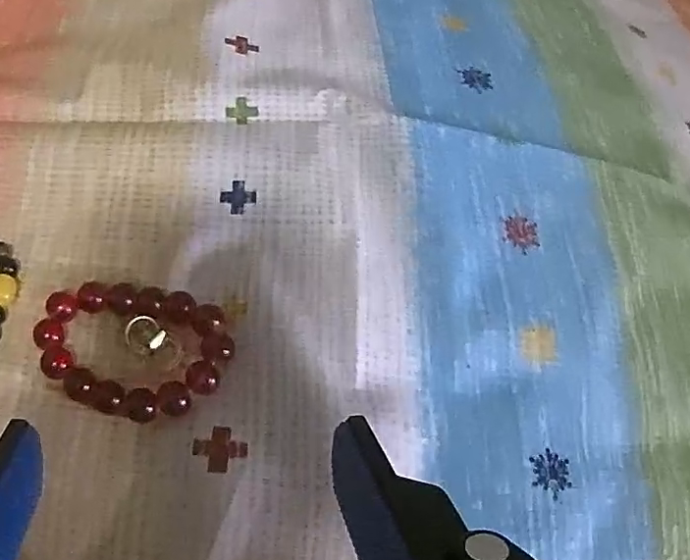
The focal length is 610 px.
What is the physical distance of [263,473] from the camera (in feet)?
0.691

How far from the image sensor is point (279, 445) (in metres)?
0.217

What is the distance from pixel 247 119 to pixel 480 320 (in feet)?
0.488

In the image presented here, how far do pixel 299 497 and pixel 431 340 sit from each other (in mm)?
88

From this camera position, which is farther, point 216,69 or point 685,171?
point 685,171

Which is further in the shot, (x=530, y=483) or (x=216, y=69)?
(x=216, y=69)

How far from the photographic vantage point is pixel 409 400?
24.0 cm

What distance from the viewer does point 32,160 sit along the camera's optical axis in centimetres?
26.2

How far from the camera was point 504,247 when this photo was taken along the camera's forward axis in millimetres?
289

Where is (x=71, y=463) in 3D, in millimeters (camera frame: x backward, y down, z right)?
(-201, 70, -100)

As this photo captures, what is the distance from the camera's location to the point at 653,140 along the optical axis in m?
0.368

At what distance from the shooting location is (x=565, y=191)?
0.317 m

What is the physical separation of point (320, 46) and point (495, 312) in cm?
18.4

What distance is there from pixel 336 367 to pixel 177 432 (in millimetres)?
67

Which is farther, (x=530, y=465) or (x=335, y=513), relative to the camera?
(x=530, y=465)

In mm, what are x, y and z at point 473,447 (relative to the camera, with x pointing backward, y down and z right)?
(-236, 67, 54)

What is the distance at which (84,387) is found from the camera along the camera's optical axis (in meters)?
0.213

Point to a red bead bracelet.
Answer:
[140,403]
